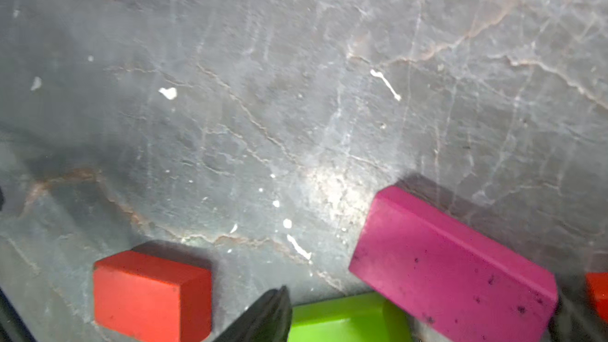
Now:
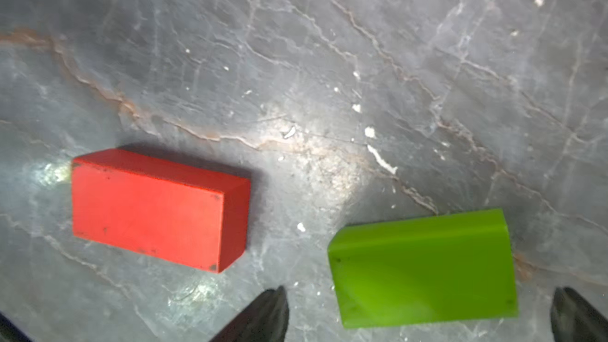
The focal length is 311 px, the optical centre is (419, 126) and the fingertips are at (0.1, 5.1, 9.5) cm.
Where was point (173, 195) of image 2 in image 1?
[149, 289]
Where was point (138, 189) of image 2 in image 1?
[129, 285]
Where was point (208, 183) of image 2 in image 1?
[172, 277]
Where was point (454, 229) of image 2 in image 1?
[344, 313]
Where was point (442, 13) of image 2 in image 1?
[327, 118]
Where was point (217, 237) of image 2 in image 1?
[177, 323]
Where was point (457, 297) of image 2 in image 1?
out of view
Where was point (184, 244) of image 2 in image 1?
[157, 329]
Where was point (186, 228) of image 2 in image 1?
[157, 316]
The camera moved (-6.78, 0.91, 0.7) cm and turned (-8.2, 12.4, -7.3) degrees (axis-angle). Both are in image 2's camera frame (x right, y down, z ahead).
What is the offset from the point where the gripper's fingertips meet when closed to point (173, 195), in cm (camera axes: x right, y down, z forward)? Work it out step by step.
In image 1: (149, 289)
Lens distortion: small
Corrected for the turn = (149, 289) rotated by (8.2, -12.4, 7.3) degrees = (5, 224)
Shift in x = 5 - 173 = -168 px
Pixels from centre = 5 - 419 = -414 px
Depth = (focal length * move right - pixels from centre * move ahead) / shift = (311 * (-6.78) - (-414) * 0.7) / (-168) = (-2108.58 - (-289.8)) / (-168) = -1818.78 / (-168) = 10.8 cm
Right of the camera ~ -8.5 cm
Down from the camera ~ 2.2 cm
From the fingertips = (right, down, depth) - fingertips = (-8.5, 2.2, 10.8) - (0.1, 5.1, 9.5) = (-8.6, -2.9, 1.3) cm
If I closed now, would that point be between the fingertips? no
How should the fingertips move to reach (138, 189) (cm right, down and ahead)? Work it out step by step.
In image 1: (129, 285)
Lens distortion: small
Corrected for the turn = (129, 285) rotated by (8.2, -12.4, 7.3) degrees = (-26, 218)
Shift in x = -26 - 138 = -164 px
Pixels from centre = -26 - 419 = -445 px
Depth = (focal length * move right - pixels from centre * move ahead) / shift = (311 * (-6.78) - (-445) * 0.7) / (-164) = (-2108.58 - (-311.5)) / (-164) = -1797.08 / (-164) = 11.0 cm
Right of the camera = (x - centre x) * depth / focal length = (138 - 419) * 11.0 / 311 = -9.9 cm
Down from the camera = (y - centre y) * depth / focal length = (189 - 126) * 11.0 / 311 = 2.2 cm
From the fingertips = (right, down, depth) - fingertips = (-9.9, 2.2, 11.0) - (0.1, 5.1, 9.5) = (-10.0, -2.9, 1.5) cm
If I closed now, would that point be between the fingertips? no
